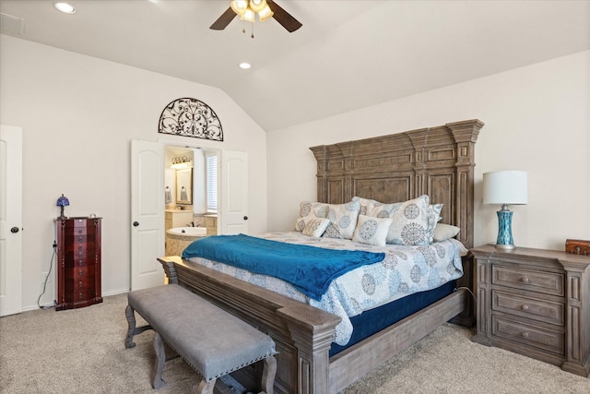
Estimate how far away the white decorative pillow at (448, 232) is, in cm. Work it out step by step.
Edges: (434, 232), (459, 232)
True span ≈ 25.3 cm
Span in the image = 459 − 434 = 25 px
Focal length ≈ 310 px
Depth = focal length × true span ÷ span in the image = 310 × 25.3 ÷ 25 = 313.7 cm
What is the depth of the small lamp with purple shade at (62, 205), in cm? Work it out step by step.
Edges: (63, 193), (63, 218)
True span ≈ 29.6 cm
Span in the image = 218 − 193 = 25 px
Depth = focal length × true span ÷ span in the image = 310 × 29.6 ÷ 25 = 367.0 cm
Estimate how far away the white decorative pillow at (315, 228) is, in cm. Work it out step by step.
Edges: (302, 233), (329, 220)
True span ≈ 35.2 cm
Span in the image = √((329 − 302)² + (233 − 220)²) = 30 px
Depth = focal length × true span ÷ span in the image = 310 × 35.2 ÷ 30 = 363.7 cm
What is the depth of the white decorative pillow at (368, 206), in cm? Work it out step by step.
Edges: (352, 197), (381, 204)
True span ≈ 35.3 cm
Span in the image = √((381 − 352)² + (204 − 197)²) = 30 px
Depth = focal length × true span ÷ span in the image = 310 × 35.3 ÷ 30 = 364.8 cm
